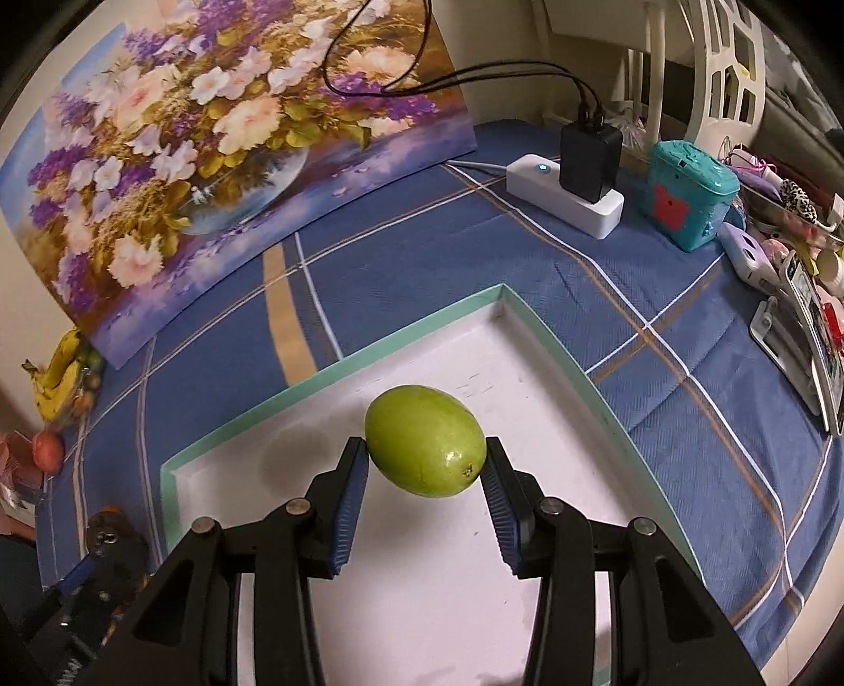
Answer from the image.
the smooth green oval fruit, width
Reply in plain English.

Approximately 43 mm.

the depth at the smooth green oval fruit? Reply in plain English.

Its depth is about 96 mm.

